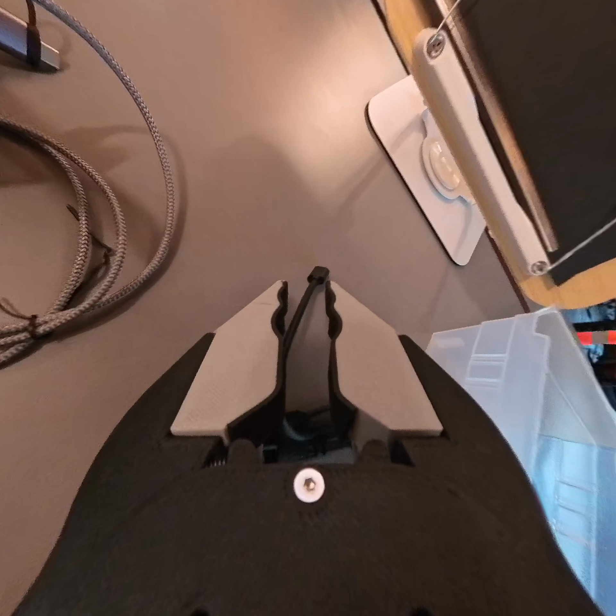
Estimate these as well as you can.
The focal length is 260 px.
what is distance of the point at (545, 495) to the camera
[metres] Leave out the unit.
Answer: 0.273
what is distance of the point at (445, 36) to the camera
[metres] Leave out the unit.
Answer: 0.170
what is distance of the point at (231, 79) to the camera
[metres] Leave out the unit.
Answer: 0.193
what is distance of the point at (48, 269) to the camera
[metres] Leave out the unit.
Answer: 0.124
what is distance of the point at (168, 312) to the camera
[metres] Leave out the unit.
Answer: 0.149
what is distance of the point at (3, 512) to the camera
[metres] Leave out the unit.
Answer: 0.105
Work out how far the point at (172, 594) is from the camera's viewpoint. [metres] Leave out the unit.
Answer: 0.038
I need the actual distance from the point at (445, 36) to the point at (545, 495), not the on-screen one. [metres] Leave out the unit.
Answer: 0.423
